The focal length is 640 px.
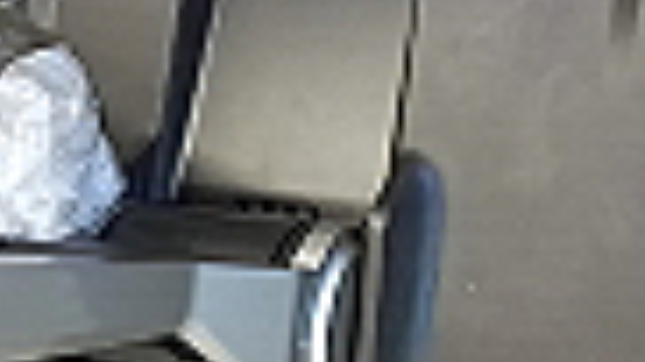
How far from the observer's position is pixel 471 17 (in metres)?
0.419

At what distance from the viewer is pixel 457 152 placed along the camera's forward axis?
40.6 centimetres

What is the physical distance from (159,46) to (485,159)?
278mm

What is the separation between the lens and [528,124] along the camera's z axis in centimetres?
39.4

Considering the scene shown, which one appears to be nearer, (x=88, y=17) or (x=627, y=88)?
(x=627, y=88)

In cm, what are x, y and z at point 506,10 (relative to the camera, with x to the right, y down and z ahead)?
(11.8, -10.9, 41.1)

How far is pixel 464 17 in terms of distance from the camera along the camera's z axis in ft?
1.381

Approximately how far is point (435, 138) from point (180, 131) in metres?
0.219

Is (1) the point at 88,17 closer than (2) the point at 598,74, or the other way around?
(2) the point at 598,74

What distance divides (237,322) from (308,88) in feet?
0.791

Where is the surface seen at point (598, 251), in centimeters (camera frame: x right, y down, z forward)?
(16.3, 4.2, 36.5)

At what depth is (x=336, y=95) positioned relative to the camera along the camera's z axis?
484 mm

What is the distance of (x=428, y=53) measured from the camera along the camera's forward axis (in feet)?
1.396

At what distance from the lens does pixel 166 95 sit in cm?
52.1

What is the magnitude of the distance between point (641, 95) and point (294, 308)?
9.36 inches

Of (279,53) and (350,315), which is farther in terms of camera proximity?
(279,53)

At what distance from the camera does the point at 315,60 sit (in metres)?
0.501

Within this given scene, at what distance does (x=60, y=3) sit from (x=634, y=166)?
47.0cm

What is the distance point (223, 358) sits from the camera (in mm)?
296

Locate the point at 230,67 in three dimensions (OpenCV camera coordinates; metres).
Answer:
(-0.073, -0.090, 0.532)

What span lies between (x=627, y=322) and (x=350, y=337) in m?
0.160
